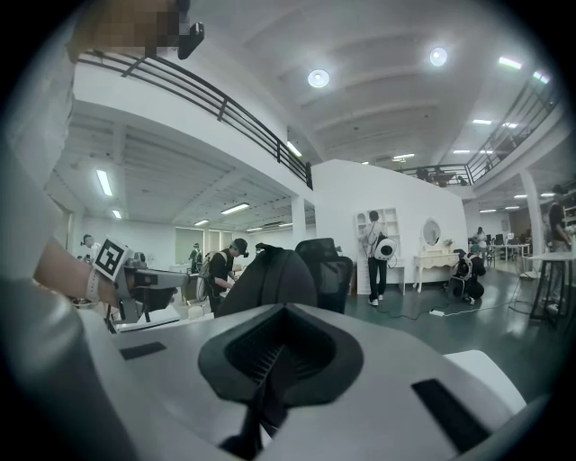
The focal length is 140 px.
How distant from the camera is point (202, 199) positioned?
117.39 inches

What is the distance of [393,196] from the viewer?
2723 millimetres

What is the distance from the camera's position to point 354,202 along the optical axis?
321.0cm

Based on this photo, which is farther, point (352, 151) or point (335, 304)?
point (352, 151)

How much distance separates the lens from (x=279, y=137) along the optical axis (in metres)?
3.05

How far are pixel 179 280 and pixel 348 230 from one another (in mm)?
3447

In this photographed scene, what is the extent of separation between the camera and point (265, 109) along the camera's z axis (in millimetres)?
2675

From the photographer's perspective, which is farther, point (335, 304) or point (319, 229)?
point (319, 229)

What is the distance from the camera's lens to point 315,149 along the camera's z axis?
467.0 centimetres

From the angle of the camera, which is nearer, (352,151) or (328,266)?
(328,266)

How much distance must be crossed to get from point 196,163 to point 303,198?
238.2 centimetres

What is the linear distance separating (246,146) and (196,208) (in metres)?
2.95

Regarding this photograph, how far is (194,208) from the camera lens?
356.4cm

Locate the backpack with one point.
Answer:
(269, 279)

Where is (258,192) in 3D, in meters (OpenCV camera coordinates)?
(-0.714, -1.015, 3.216)

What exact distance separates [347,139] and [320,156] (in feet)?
5.32

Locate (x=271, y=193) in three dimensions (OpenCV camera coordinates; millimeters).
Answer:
(-418, -1026, 3349)

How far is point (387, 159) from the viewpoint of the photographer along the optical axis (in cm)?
556.7
